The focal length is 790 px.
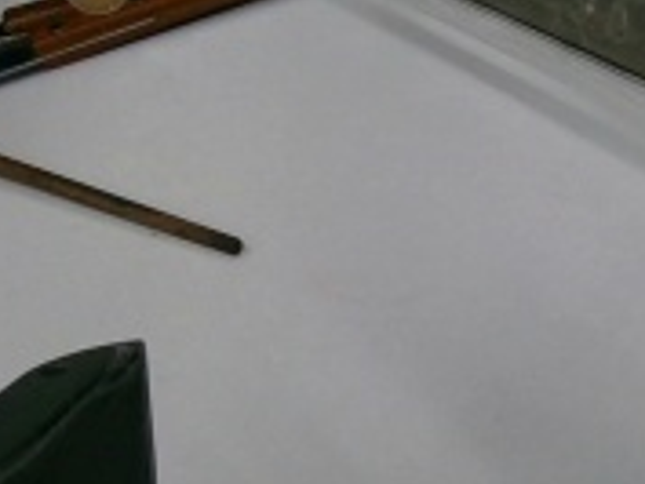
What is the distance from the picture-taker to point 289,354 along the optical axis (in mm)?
175

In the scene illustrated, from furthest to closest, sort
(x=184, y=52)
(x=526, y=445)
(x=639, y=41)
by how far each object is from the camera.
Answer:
(x=184, y=52), (x=639, y=41), (x=526, y=445)

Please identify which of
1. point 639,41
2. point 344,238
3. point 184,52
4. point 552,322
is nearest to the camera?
point 552,322

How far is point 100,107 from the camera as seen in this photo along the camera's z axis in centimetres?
25.8

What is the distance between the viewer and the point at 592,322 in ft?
0.55

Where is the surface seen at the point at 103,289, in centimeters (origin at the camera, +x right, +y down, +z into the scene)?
(-5.2, 1.2, 19.9)

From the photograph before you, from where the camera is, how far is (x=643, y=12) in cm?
21.3

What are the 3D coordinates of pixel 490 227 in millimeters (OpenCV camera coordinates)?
(42, -4, 193)

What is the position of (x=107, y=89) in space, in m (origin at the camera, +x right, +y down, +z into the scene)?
(-0.066, -0.047, 0.264)

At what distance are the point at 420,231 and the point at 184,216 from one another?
0.06 metres

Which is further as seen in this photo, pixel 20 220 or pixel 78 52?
pixel 78 52

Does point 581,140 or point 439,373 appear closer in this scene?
point 439,373

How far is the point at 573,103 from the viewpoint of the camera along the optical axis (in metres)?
0.22

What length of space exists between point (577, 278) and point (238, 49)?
0.475ft

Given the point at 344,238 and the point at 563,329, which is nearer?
the point at 563,329

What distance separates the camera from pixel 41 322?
0.20m

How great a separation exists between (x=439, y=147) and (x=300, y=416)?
0.09 meters

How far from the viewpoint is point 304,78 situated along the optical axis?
25.2cm

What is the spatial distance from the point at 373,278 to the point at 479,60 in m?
0.09

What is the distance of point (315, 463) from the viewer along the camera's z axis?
0.506 feet

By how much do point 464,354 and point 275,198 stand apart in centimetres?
7.3

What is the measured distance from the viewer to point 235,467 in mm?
157

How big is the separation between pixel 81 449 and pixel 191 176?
15.9cm
